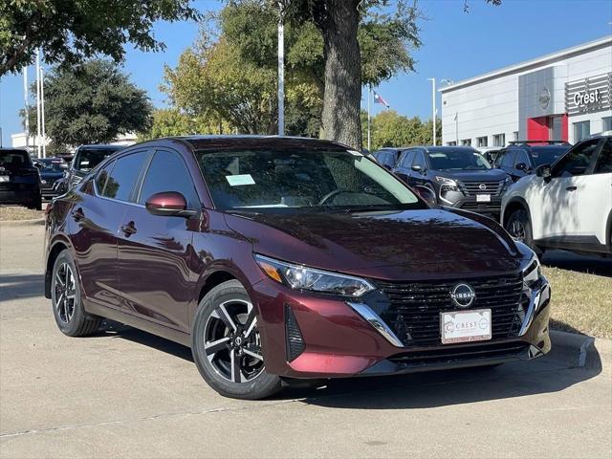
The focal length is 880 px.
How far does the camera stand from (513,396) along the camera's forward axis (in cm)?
576

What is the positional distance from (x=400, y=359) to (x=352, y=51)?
25.1 feet

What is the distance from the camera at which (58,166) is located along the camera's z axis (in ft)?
108

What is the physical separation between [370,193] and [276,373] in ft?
6.18

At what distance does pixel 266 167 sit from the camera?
6297 millimetres

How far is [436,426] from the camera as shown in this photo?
5.06 metres

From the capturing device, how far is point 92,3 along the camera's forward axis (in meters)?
19.3

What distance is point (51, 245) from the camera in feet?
26.1

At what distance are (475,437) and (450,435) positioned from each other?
14 centimetres

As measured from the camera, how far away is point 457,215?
619cm

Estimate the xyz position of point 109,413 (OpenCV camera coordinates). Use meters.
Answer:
(-1.20, 1.12, 5.35)

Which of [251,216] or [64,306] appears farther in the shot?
[64,306]

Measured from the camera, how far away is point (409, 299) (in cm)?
496

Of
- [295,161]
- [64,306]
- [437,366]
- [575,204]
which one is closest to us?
[437,366]

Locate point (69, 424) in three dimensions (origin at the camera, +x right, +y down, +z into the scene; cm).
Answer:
(-139, 114, 515)

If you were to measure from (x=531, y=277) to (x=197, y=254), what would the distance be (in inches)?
83.9

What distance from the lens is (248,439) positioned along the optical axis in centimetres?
483

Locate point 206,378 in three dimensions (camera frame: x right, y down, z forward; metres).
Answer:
(-0.64, 0.95, 5.62)

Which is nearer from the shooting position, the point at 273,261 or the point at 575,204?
the point at 273,261

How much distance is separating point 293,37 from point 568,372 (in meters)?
30.6

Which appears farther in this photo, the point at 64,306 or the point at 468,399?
the point at 64,306

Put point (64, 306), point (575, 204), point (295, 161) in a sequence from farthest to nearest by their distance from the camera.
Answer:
point (575, 204) → point (64, 306) → point (295, 161)

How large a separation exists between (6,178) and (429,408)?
62.7 feet
